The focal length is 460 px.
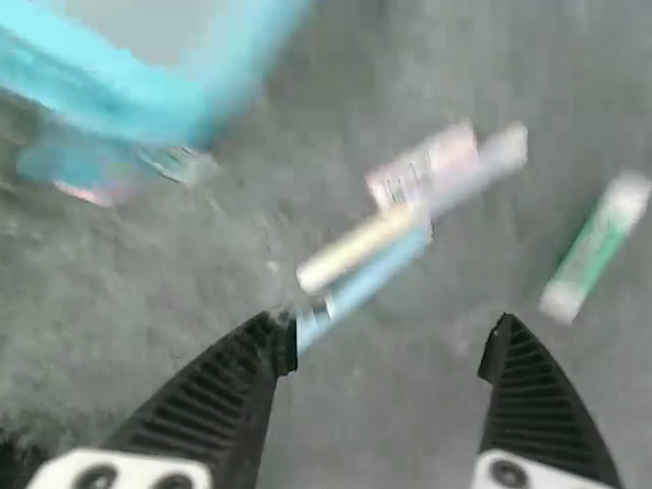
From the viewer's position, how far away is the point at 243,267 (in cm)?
25.1

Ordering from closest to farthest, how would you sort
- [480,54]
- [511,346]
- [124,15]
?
[511,346] → [124,15] → [480,54]

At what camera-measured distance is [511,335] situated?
0.11m

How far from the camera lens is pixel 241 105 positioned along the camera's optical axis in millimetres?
235

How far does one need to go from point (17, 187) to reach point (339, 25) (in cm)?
18.1

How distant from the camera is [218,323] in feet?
0.84

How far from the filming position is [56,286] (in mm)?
243

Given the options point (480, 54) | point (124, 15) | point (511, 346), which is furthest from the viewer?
point (480, 54)

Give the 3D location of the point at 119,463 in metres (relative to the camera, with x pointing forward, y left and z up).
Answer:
(0.071, 0.033, -0.033)

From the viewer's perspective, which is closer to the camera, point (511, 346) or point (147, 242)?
point (511, 346)

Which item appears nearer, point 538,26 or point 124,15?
point 124,15

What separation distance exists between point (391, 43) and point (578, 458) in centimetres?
21.3

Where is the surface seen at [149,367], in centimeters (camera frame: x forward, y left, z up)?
(25.8, 10.4, -6.8)

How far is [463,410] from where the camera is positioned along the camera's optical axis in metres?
0.28

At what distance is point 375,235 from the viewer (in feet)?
0.82

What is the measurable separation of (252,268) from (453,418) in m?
0.15

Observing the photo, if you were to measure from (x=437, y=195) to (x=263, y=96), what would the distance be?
0.11m

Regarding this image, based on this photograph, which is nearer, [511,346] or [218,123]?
[511,346]

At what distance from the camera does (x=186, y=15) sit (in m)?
0.23

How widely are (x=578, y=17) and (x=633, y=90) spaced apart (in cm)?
5.1

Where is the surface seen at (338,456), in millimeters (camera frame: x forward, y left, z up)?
(280, -2, -129)

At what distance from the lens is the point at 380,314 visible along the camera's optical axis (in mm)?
264
